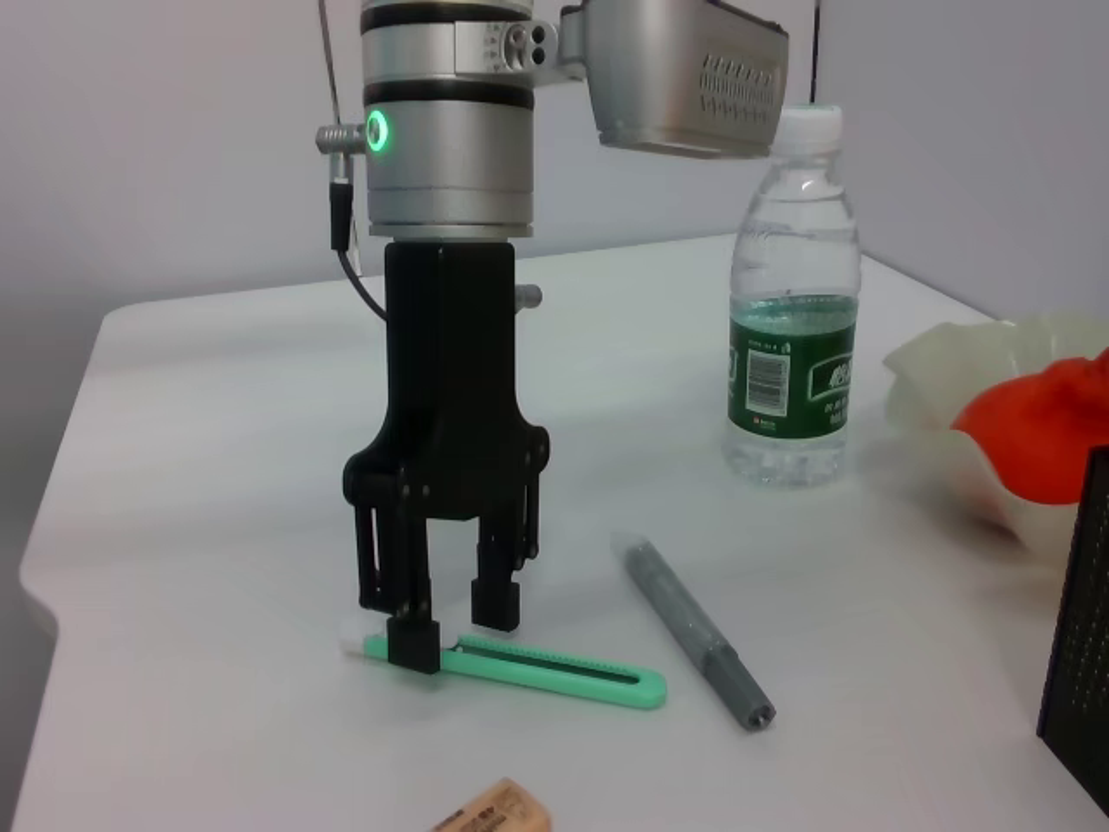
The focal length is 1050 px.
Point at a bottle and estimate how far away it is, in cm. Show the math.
Position in the image: (792, 312)
Opposite edges: (790, 484), (799, 106)
Span in pixels = sqrt((799 - 790)^2 + (484 - 106)^2) = 378 px
Actual span: about 18.0 cm
Distance = focal length * actual span / span in pixels = 1050 * 18.0 / 378 = 50.0 cm
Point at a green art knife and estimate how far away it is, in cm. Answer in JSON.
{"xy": [555, 673], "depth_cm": 38.9}
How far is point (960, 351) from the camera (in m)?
0.550
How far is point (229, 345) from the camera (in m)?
0.740
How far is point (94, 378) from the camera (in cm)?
69.2
